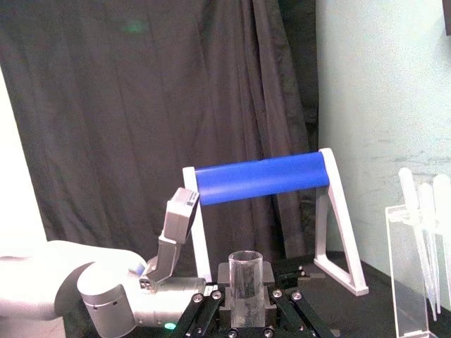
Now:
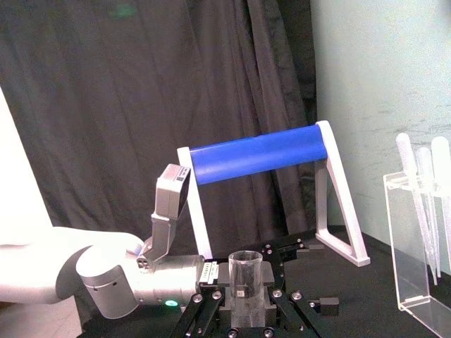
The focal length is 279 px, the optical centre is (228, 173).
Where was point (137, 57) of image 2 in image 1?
[145, 73]
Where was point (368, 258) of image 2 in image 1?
[366, 288]
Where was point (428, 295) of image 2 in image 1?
[427, 330]
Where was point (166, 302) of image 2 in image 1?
[165, 325]
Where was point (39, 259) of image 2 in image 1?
[40, 274]
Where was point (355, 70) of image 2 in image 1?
[357, 99]
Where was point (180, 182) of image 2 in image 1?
[190, 206]
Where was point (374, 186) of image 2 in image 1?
[372, 212]
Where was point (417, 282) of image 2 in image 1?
[416, 316]
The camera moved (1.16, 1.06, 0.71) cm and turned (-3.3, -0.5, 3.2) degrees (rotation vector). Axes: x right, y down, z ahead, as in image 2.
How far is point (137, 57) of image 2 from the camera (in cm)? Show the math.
Same point in image 1: (145, 73)
Lens distortion: small
Without the rotation = (145, 73) rotated by (3.3, 0.5, -3.2) degrees = (140, 60)
Disparity in x = 140 − 137 = 3 px, too small to triangulate
Estimated depth ≈ 116.0 cm
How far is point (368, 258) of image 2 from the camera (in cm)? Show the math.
Same point in image 1: (366, 288)
Lens distortion: small
Without the rotation = (366, 288) rotated by (3.3, 0.5, -3.2) degrees = (372, 262)
Disparity in x = 372 − 368 = 4 px, too small to triangulate
Estimated depth ≈ 51.0 cm
